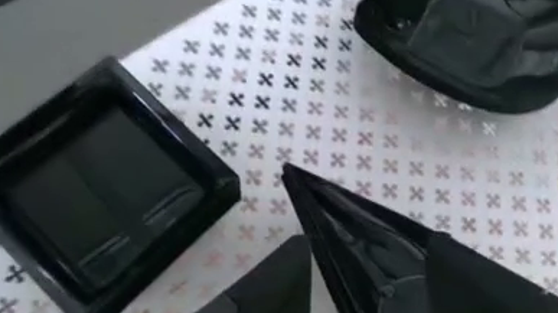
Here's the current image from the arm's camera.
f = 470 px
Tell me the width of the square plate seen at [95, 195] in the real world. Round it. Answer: 6 cm
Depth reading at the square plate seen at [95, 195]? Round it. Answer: 15 cm
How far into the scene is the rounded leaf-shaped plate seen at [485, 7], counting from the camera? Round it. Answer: 20 cm
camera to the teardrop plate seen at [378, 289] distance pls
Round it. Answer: 14 cm
